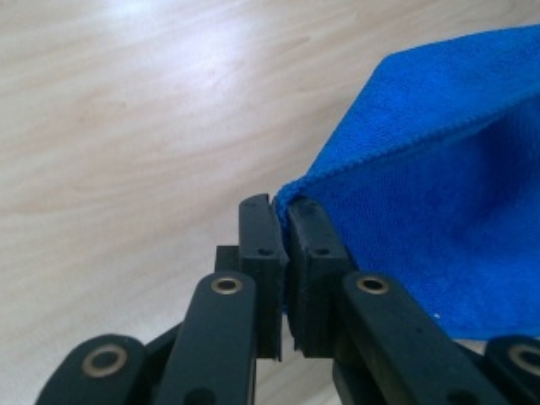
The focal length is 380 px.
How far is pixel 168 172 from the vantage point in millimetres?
219

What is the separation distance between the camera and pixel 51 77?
0.832 ft

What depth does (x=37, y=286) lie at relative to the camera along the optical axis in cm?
16.8

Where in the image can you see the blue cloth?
(478, 212)

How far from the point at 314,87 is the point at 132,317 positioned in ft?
0.677

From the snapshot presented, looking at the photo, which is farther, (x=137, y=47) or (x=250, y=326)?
(x=137, y=47)

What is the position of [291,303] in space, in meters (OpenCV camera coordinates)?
(0.005, 0.024, 0.088)

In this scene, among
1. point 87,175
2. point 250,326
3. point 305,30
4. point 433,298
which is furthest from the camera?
point 305,30

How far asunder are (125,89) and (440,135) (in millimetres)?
214

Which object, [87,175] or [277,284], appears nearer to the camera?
[277,284]

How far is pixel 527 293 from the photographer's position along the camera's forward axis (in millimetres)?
195

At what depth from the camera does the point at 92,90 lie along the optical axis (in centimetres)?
25.1

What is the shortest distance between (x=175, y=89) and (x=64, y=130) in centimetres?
8.0

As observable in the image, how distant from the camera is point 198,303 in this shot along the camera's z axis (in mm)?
66

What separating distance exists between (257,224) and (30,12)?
326 millimetres

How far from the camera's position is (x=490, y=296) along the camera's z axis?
192mm

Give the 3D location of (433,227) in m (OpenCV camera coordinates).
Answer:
(0.081, 0.013, 0.194)

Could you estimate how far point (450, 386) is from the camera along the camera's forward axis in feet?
0.163
